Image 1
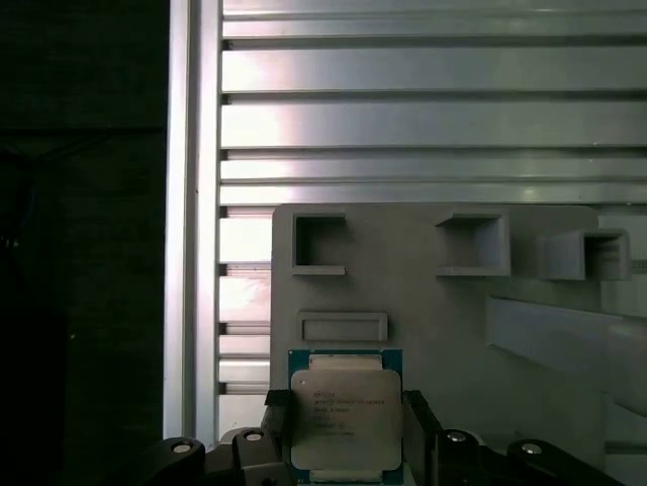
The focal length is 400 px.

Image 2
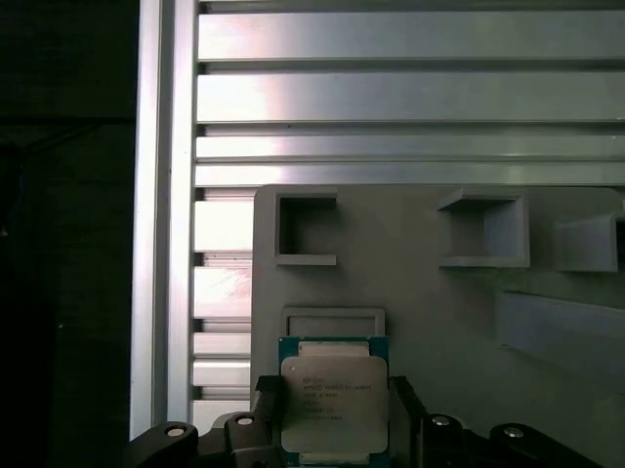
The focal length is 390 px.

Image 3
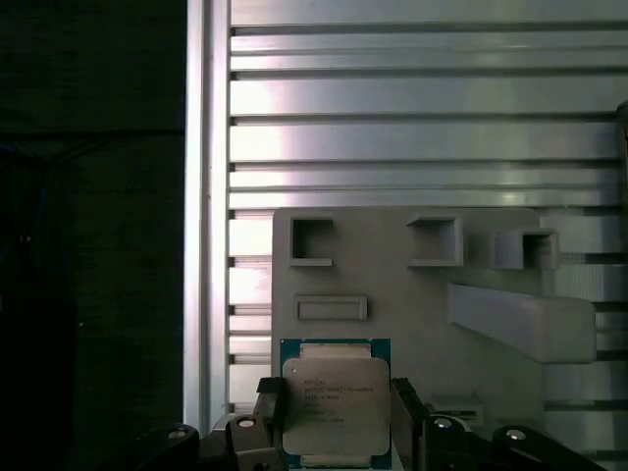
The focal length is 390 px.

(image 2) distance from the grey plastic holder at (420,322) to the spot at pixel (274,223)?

approximately 4.1 in

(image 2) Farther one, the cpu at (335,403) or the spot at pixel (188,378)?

the spot at pixel (188,378)

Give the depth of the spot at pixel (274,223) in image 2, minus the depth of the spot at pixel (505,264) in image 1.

-1.3 in

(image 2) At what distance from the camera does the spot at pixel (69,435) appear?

approximately 40.9 in

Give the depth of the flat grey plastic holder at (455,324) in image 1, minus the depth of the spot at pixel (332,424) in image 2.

4.4 in

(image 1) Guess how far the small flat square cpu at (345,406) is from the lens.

approximately 6.0 in

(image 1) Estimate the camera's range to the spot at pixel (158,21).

approximately 45.1 in

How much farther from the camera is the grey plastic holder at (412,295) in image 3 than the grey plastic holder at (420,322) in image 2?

3.5 in

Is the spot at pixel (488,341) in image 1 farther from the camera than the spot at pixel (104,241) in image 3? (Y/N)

N

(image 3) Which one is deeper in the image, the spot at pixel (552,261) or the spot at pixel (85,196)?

the spot at pixel (85,196)

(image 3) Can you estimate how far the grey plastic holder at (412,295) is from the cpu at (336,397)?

approximately 7.0 in

